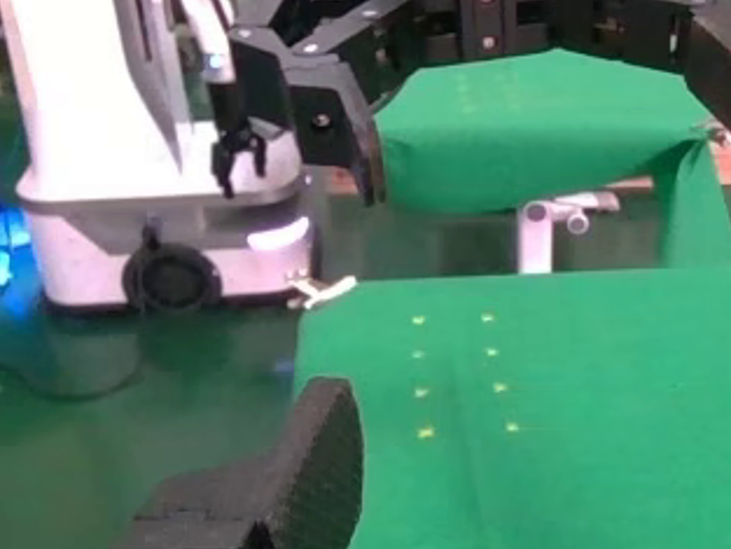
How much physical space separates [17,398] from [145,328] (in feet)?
0.853

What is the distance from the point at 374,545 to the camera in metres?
0.745

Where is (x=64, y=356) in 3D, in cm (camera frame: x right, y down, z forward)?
(-53.0, 15.4, 203.2)

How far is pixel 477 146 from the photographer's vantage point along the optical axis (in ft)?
4.696

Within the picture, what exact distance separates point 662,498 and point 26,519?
3.759 ft

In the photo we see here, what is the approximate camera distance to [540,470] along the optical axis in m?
0.807

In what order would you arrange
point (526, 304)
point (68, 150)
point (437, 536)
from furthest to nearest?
1. point (68, 150)
2. point (526, 304)
3. point (437, 536)

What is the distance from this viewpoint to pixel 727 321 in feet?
3.207

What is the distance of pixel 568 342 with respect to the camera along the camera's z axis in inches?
38.10

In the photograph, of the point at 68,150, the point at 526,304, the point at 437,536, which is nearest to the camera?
the point at 437,536

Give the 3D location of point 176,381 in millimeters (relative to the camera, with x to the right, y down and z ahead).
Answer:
(-318, 191, 1905)

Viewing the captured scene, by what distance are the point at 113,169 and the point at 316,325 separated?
1104 mm

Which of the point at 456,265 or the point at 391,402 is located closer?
the point at 391,402

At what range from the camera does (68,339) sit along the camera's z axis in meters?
2.075

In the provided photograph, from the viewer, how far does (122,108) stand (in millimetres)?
1966

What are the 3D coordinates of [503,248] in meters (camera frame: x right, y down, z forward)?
(0.297, -0.056, 2.205)

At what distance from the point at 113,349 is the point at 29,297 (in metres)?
0.307

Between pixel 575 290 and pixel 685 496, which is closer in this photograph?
pixel 685 496

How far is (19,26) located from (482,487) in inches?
55.27

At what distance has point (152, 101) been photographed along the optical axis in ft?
6.542

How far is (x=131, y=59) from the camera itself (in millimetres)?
1945

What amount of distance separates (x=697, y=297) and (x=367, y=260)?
4.123ft

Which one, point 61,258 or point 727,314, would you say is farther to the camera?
point 61,258
